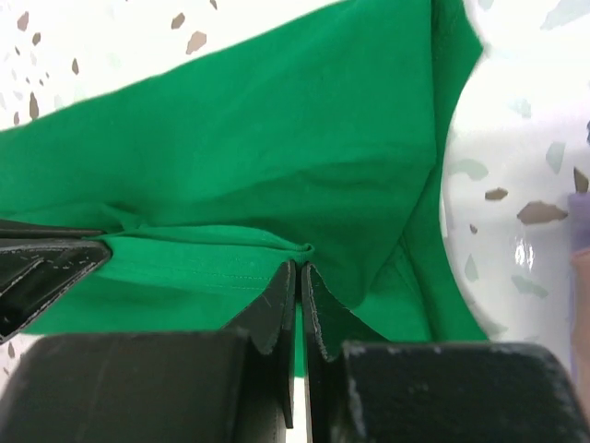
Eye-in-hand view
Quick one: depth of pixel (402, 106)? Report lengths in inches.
7.4 in
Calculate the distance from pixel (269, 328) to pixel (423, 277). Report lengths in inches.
5.8 in
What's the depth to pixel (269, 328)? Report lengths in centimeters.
8.1 cm
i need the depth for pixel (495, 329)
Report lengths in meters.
0.202 m
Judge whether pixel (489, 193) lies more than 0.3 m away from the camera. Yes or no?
no
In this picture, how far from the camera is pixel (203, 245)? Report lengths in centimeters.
18.6 cm
